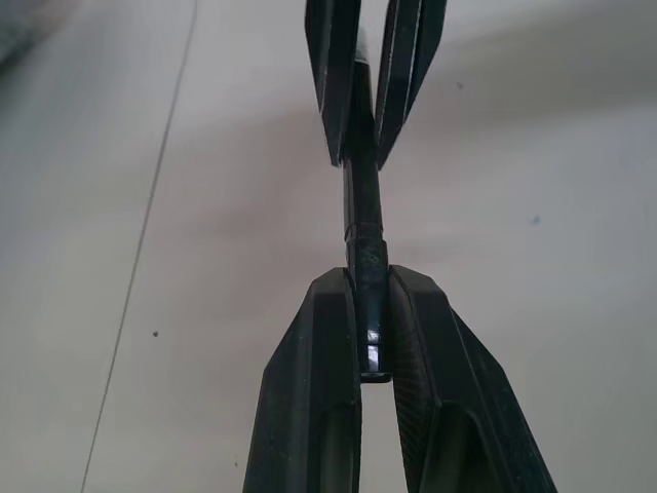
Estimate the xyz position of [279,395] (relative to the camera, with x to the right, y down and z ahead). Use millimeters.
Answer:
(-8, 23, 64)

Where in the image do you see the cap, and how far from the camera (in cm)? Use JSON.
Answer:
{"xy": [370, 298], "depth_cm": 9.0}

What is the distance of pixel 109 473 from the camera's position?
17.3cm

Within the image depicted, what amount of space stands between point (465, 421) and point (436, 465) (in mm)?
11

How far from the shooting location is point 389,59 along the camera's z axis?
0.099 meters

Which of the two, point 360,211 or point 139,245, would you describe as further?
point 139,245

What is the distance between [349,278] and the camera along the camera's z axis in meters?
0.092

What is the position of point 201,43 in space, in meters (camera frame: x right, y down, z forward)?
(-0.091, -0.146, 0.287)

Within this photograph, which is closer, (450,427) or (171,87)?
(450,427)

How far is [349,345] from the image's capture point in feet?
0.222

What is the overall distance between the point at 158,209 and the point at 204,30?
15.0 cm

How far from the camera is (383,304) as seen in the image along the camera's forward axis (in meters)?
0.089

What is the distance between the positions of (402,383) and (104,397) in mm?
175

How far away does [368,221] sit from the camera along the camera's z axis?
0.101m

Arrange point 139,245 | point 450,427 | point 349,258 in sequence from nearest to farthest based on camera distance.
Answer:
point 450,427 → point 349,258 → point 139,245

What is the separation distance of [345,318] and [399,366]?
1.6 cm

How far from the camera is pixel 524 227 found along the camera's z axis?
170 mm

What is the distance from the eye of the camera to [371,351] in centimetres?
8.5
